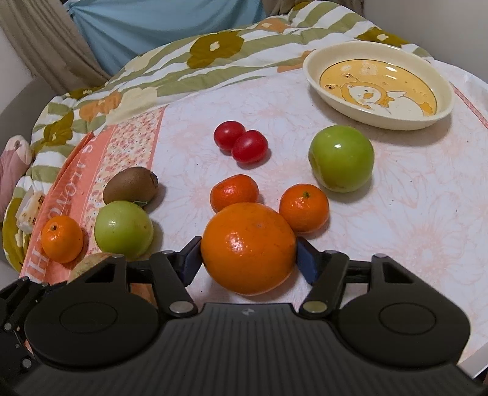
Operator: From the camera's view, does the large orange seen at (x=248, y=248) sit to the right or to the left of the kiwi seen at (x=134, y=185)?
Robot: Right
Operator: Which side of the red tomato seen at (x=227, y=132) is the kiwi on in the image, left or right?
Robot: Left
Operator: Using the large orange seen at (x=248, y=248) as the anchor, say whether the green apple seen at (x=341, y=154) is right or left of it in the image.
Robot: Right
